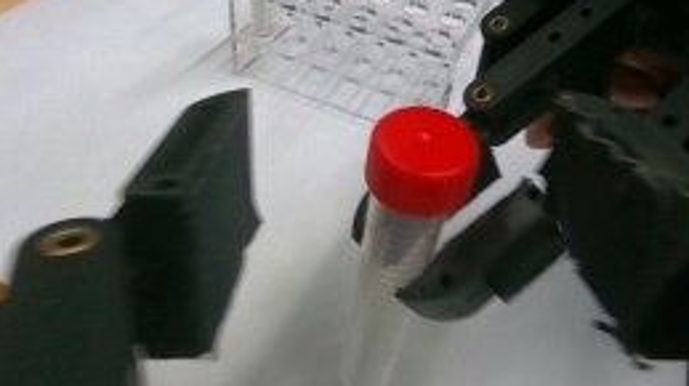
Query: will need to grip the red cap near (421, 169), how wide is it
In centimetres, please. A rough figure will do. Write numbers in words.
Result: Two centimetres
